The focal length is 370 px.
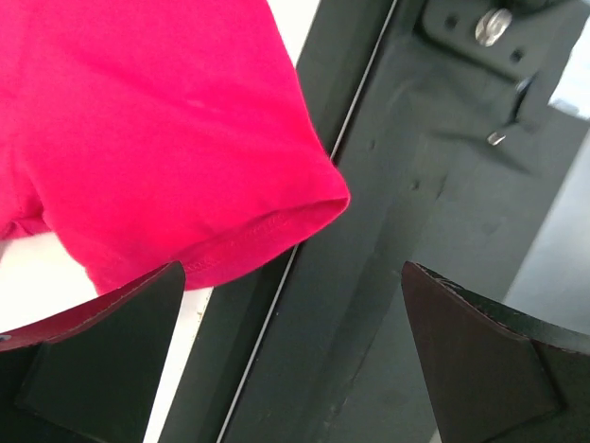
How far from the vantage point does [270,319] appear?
211 millimetres

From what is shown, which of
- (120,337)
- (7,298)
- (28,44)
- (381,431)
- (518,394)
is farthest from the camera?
(381,431)

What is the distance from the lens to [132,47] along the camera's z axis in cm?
16.8

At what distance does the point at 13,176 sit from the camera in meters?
0.173

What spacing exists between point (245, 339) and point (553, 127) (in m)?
0.208

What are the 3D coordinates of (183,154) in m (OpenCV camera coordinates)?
(-0.054, -0.032, 0.179)

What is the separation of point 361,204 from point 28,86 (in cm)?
16.8

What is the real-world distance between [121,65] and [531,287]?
25.5cm

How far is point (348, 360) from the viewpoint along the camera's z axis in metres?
0.219

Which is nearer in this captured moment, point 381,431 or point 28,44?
point 28,44

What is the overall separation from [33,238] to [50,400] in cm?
14.9

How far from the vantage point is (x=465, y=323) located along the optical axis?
0.308ft

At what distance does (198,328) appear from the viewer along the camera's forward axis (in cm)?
20.9

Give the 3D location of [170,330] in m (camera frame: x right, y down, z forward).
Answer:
(-0.045, 0.040, 0.134)

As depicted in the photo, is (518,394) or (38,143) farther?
(38,143)

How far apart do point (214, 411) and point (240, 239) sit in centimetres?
11.0

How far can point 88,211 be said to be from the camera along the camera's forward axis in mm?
178

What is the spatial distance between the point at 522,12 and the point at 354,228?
0.439ft

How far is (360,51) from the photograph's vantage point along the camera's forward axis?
0.186 m

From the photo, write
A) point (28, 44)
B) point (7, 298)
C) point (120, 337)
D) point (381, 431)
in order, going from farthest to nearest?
point (381, 431), point (7, 298), point (28, 44), point (120, 337)

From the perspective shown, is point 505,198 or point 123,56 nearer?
point 123,56

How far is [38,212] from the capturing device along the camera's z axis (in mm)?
181

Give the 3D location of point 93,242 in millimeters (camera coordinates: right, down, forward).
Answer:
(-99, 10, 180)
